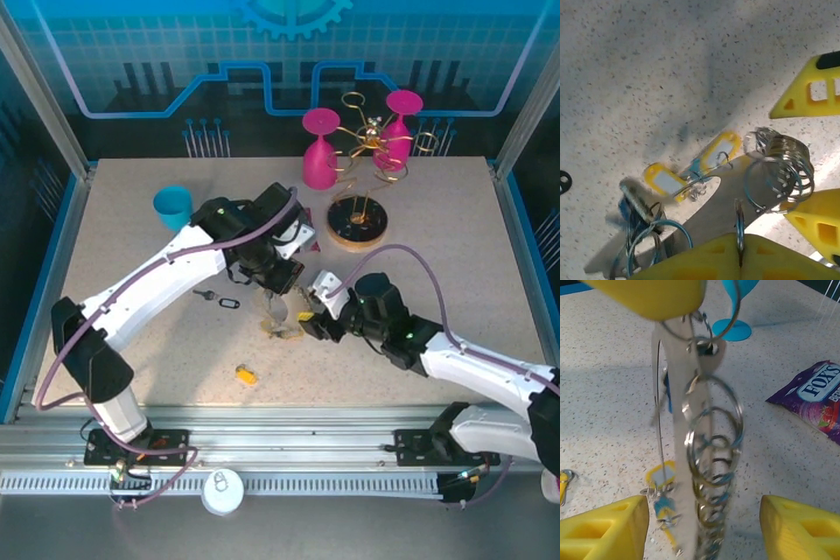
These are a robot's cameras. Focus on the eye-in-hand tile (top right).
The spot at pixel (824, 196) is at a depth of fifteen centimetres.
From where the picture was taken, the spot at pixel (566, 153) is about twenty-nine centimetres away.
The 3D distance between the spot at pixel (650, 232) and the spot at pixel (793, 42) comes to twenty-three centimetres.
